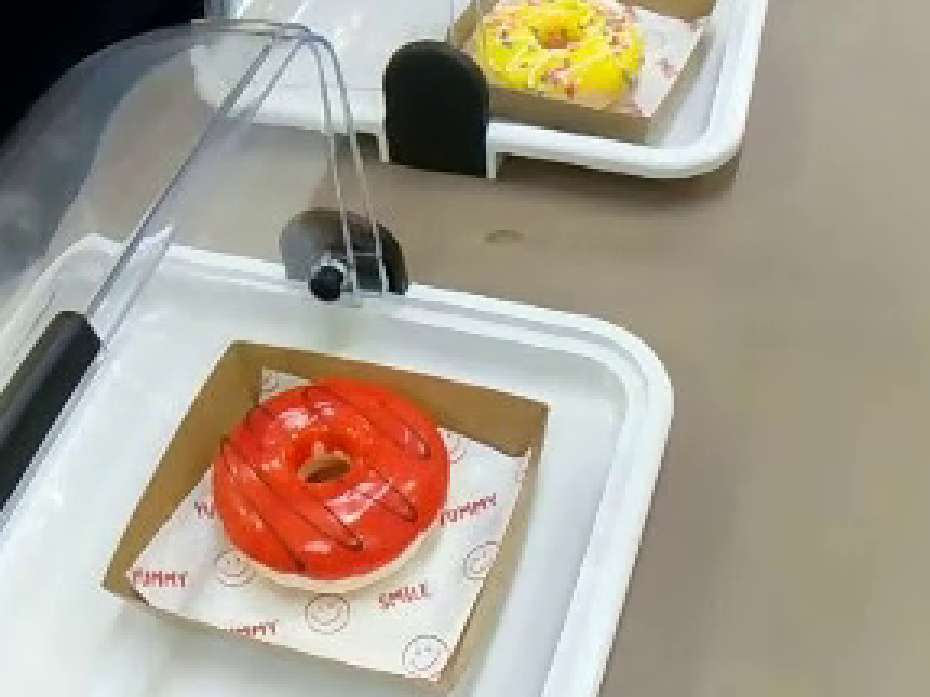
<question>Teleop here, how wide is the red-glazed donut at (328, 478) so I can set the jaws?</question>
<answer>9.0 centimeters.</answer>
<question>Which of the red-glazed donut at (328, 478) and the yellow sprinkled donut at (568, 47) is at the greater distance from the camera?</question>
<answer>The yellow sprinkled donut.</answer>
